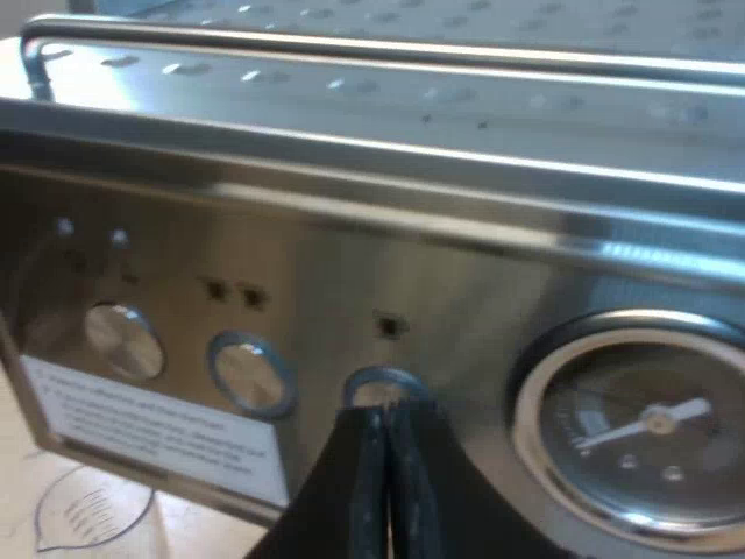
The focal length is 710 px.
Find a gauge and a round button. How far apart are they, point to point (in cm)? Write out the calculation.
Gauge: at (630, 427), depth: about 11.3 cm
Round button: at (118, 331), depth: about 14.9 cm
Difference in the image plane: about 9.5 cm
Depth difference = 14.9 - 11.3 = 3.6 cm
Total distance = sqrt(difference in the image plane^2 + depth difference^2) = sqrt(9.5^2 + 3.6^2) = 10.2 cm
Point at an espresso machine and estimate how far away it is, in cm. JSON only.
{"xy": [304, 227], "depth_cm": 11.5}
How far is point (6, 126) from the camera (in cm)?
13.0
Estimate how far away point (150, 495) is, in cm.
32.1
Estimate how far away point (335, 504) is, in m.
0.083
